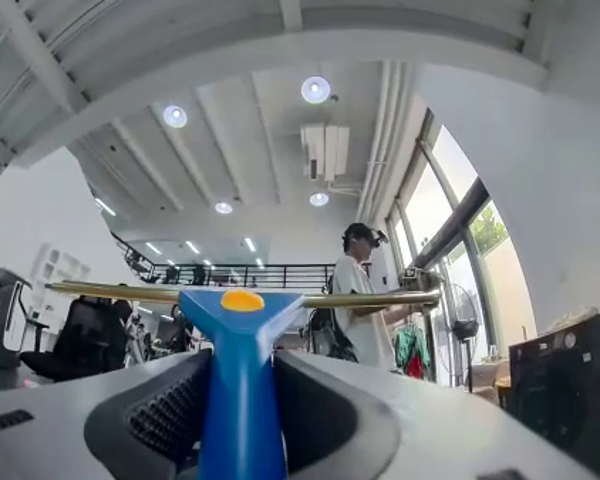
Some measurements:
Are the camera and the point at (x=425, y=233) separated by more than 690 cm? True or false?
false

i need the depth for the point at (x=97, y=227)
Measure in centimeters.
339 cm

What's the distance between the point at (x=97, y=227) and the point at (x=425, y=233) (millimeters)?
7223 mm

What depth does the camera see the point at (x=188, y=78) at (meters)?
1.18 m

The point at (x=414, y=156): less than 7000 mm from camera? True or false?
true

